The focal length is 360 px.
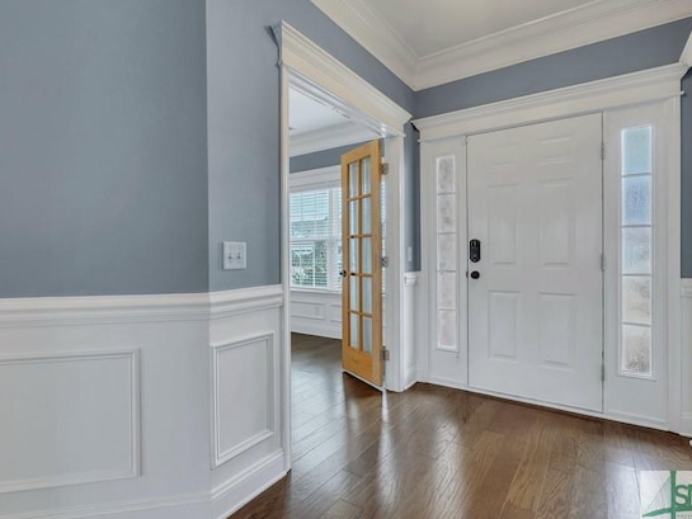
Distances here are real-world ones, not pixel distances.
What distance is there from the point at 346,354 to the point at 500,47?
2901mm

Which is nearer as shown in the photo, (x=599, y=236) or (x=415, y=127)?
(x=599, y=236)

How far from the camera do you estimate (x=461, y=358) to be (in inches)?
116

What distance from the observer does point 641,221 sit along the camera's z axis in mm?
2241

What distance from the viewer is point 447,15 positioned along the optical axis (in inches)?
94.5

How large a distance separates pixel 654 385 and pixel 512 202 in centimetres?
149

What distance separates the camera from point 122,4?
1481 mm

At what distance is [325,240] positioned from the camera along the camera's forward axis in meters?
5.02

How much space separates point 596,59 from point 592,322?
180cm

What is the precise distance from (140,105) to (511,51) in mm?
2543

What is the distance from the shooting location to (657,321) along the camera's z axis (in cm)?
221

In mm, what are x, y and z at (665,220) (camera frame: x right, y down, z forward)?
(1991, -245, 2145)

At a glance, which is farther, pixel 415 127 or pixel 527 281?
pixel 415 127

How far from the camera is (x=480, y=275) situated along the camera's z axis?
282cm

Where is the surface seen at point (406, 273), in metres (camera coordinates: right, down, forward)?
(0.52, 0.12, 3.01)

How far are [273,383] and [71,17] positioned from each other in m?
1.75

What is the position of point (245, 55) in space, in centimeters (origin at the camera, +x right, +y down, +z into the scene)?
(-47, -96, 171)

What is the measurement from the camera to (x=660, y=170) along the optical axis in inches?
85.1

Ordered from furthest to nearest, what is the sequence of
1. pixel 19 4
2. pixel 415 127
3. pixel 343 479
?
pixel 415 127 > pixel 343 479 > pixel 19 4

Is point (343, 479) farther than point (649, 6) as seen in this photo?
No

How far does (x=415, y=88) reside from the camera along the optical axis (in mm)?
3111

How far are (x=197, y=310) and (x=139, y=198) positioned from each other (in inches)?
20.0

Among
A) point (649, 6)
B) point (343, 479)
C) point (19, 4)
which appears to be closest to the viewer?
point (19, 4)
